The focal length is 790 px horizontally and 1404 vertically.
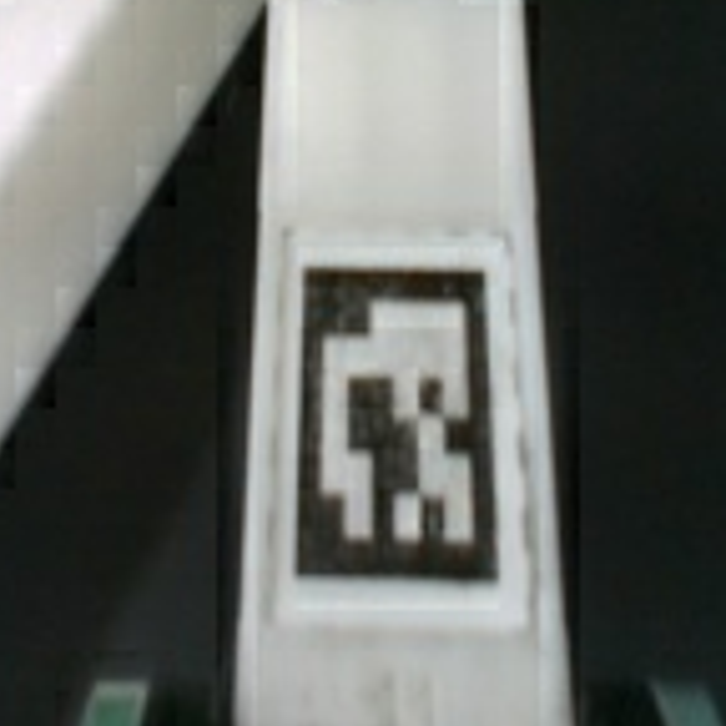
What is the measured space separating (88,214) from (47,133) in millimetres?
15

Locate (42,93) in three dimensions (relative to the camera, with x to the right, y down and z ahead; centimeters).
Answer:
(-5.4, -2.6, 13.3)

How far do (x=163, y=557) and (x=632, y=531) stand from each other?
0.275 ft

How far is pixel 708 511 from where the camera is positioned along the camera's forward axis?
14.4cm

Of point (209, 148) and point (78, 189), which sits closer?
point (78, 189)

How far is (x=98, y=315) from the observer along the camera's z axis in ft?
0.507

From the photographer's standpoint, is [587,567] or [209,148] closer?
[587,567]

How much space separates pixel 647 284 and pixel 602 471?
0.024 metres

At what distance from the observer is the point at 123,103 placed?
5.68 inches

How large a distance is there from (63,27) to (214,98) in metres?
0.037

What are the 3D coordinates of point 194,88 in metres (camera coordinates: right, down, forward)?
(-0.034, -0.031, 0.158)

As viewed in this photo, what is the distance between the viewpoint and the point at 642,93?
164 mm

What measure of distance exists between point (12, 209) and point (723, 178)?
133 millimetres

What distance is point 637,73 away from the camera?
166 mm

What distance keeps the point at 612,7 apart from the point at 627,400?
0.051 meters

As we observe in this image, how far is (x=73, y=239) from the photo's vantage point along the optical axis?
0.145m

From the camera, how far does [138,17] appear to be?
14.1 centimetres

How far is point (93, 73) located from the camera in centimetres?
13.7

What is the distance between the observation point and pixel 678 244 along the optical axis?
156 mm

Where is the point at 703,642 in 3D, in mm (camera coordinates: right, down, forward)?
(58, 27, 139)
